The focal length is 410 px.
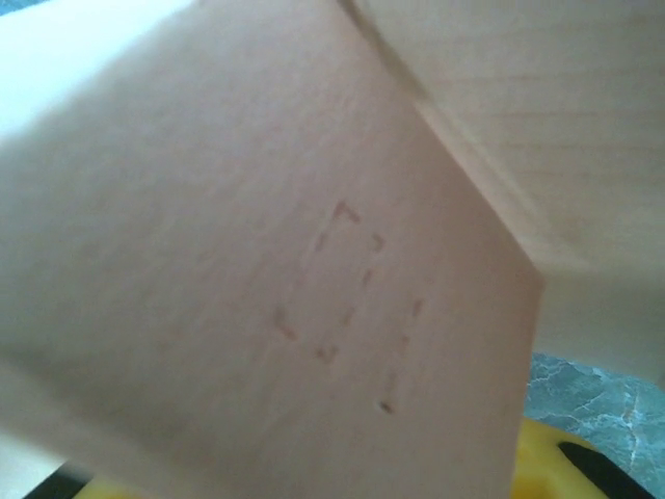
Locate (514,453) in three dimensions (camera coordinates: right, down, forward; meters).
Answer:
(0.027, 0.032, 0.061)

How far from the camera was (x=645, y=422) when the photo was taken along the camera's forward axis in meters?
0.12

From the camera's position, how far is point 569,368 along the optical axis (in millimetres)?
135

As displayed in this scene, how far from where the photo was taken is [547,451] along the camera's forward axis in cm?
6.2

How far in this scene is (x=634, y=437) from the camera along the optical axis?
124 mm

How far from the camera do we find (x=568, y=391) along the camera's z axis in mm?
134

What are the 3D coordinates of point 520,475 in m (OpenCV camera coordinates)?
(0.027, 0.034, 0.059)

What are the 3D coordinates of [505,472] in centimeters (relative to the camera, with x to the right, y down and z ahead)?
(2.5, 3.3, 5.9)

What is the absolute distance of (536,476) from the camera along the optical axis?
0.06 meters

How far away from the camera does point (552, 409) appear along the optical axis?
0.442ft

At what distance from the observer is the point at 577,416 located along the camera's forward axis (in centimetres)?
13.1

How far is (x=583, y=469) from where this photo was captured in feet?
0.19
